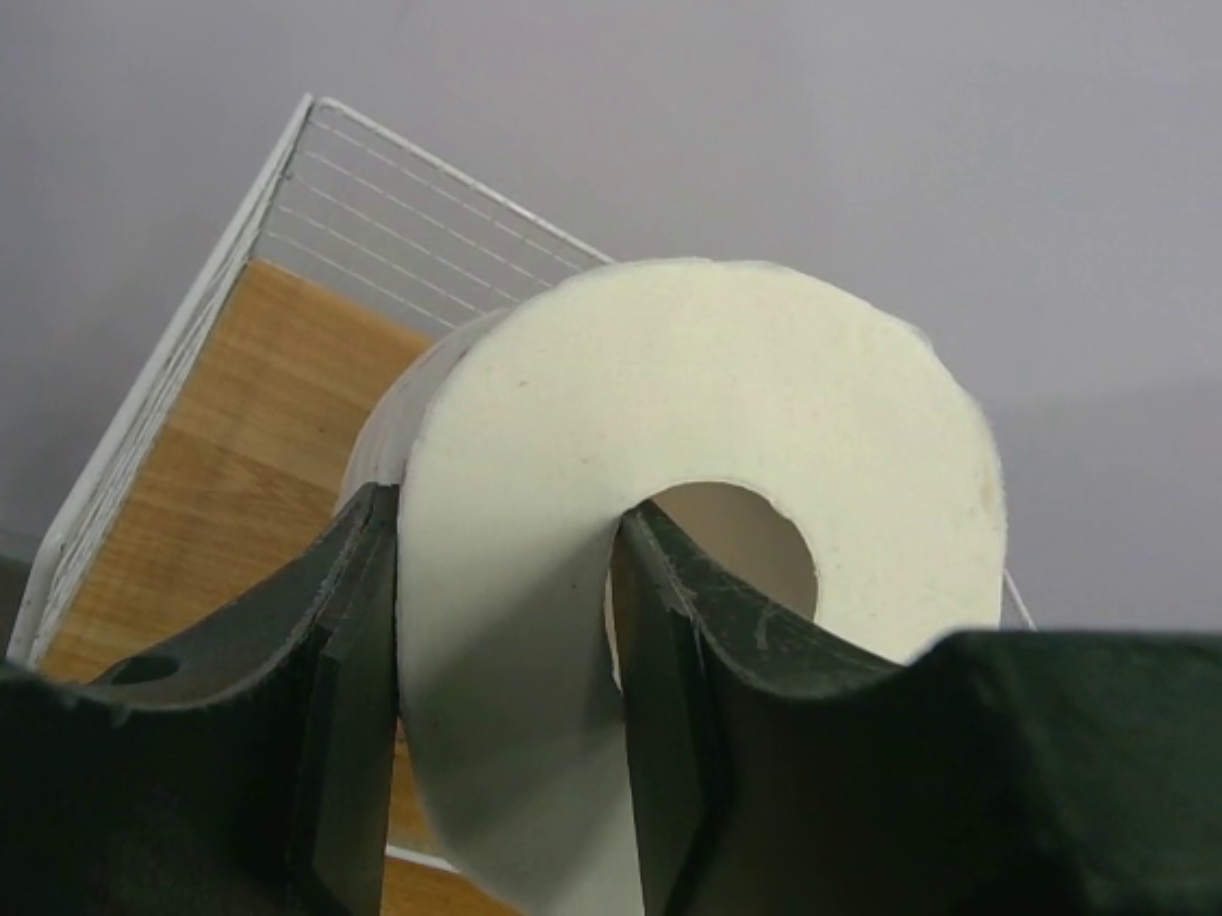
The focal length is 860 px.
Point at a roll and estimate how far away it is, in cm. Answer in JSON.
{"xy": [799, 426], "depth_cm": 13.0}
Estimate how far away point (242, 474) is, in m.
0.251
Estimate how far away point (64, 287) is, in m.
0.483
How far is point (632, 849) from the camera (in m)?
0.131
